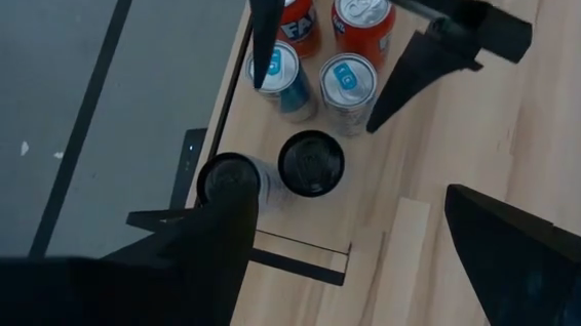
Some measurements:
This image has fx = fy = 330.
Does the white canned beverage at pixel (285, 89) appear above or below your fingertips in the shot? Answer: In the shot, the white canned beverage at pixel (285, 89) is above the fingertips.
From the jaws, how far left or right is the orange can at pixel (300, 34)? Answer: From here, 0.046 m to the left.
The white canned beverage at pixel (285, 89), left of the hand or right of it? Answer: Left for the white canned beverage at pixel (285, 89).
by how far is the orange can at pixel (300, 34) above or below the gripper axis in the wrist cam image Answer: Move 0.045 m up.
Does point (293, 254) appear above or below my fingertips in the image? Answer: In the image, point (293, 254) is below the fingertips.
